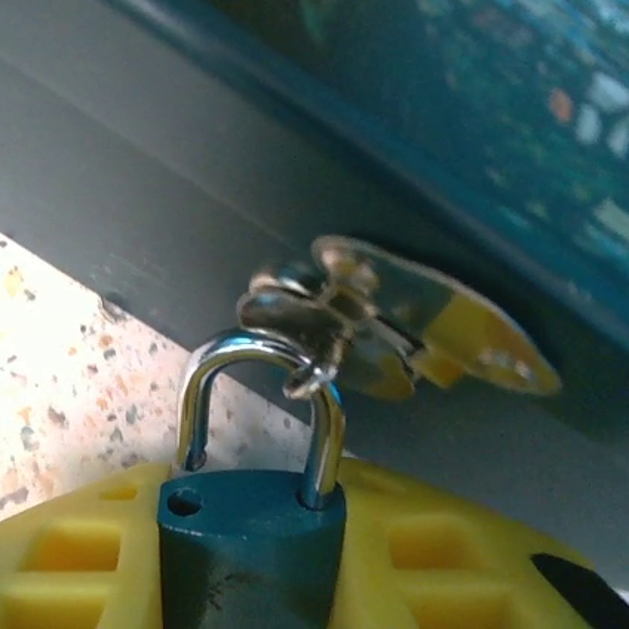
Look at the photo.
Would the padlock at pixel <251, 548> have to shift left in the image to move horizontally toward the hasp at pixel <432, 325>? -> no
Measuring each object's horizontal distance from the right edge of the image, which is closer, the hasp at pixel <432, 325> or the padlock at pixel <251, 548>? -> the hasp
